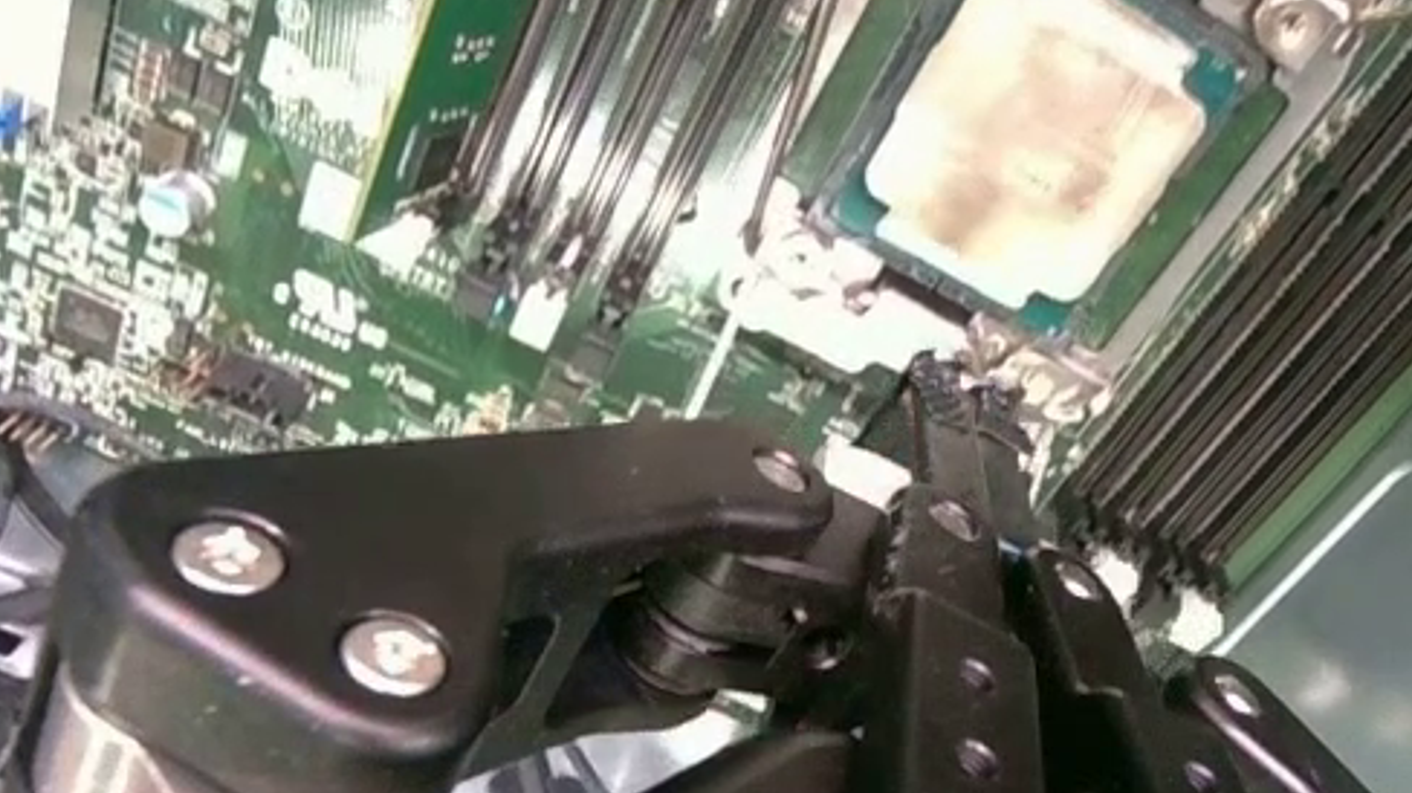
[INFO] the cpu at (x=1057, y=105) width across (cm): 4
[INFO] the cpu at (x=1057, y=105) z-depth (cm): 18
